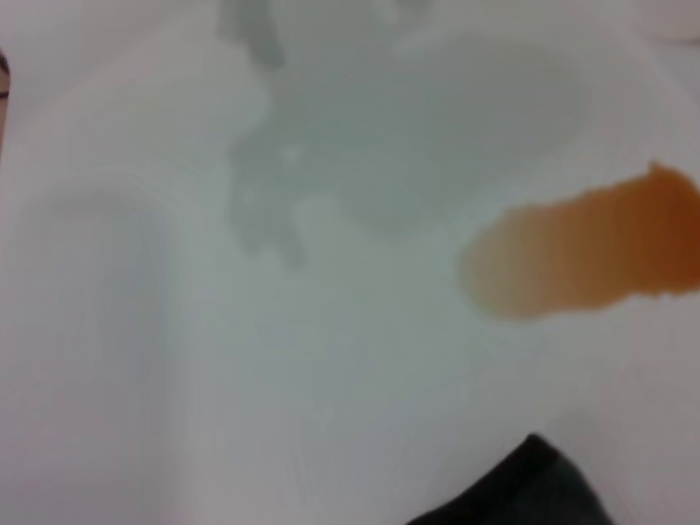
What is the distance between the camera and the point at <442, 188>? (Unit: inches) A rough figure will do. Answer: In this image, the depth of the point at <442, 188> is roughly 11 in.
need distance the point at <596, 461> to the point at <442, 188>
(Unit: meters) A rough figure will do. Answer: The real-world distance between the point at <596, 461> and the point at <442, 188> is approximately 0.12 m.
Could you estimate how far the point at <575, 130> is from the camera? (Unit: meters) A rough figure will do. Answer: Measured from the camera, the point at <575, 130> is 0.30 m away.
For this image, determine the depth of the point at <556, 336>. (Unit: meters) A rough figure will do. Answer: From the viewpoint of this photo, the point at <556, 336> is 0.25 m away.
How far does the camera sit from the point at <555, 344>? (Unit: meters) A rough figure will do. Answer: Measured from the camera, the point at <555, 344> is 0.25 m away.
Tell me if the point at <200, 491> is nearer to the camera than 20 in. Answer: Yes.
